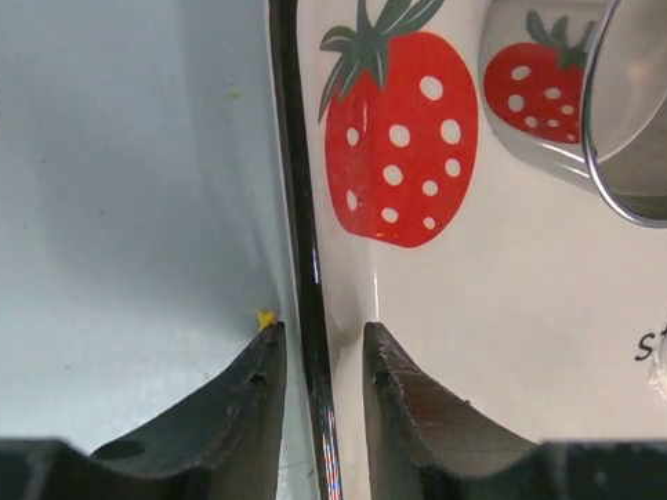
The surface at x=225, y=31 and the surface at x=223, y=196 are 1.4 inches apart.
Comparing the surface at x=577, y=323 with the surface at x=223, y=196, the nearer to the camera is the surface at x=223, y=196.
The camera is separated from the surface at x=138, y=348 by 5.4 inches.
